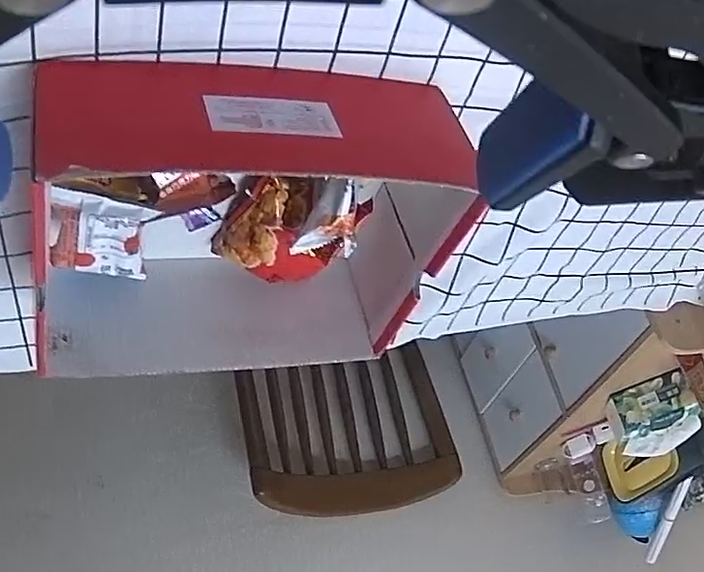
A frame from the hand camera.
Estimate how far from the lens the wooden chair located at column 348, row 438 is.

The depth is 139.0 centimeters.

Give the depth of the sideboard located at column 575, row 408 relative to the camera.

The depth is 115.1 centimeters.

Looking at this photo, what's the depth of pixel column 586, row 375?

111.0 centimeters from the camera.

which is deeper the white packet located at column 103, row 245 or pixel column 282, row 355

I'd go with pixel column 282, row 355.

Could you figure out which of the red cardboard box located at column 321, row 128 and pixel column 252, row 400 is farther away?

Pixel column 252, row 400 is further.

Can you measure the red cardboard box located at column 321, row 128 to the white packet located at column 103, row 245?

Roughly 15.8 centimeters in a straight line.

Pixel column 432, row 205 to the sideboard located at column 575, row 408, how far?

roughly 75.8 centimeters

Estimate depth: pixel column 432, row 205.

Approximately 51.2 centimeters.

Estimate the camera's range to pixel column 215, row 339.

The depth is 55.7 centimeters.

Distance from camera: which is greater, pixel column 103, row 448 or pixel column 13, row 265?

Pixel column 103, row 448.

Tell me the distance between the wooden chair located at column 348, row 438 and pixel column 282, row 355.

About 85.5 centimeters apart.

